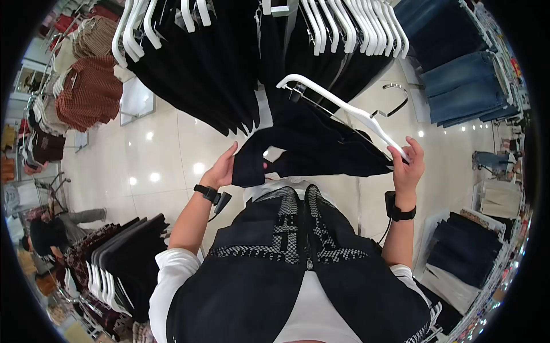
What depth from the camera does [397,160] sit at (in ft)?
0.956

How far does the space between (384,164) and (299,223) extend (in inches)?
10.37

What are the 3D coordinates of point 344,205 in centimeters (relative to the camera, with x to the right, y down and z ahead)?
(72.7, 38.5, 156.4)

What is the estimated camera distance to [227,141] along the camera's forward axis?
147.4cm

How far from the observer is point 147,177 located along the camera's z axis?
159.0cm

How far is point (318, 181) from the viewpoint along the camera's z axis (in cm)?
154.3

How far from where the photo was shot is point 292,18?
384 millimetres

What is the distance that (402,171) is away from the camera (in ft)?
0.946

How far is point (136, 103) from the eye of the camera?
1429 mm

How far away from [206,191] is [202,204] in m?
0.040

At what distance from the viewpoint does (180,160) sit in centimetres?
149.4

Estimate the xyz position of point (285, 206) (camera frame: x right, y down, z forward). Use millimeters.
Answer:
(37, 92, 390)

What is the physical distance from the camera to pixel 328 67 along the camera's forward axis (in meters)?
0.436

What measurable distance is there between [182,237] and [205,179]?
0.176 m

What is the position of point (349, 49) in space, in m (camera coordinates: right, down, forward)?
(0.191, -0.279, 0.319)

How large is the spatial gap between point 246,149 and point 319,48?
13.88 inches

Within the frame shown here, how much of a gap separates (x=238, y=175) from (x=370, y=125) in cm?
38.4

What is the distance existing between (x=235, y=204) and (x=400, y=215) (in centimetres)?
65.4
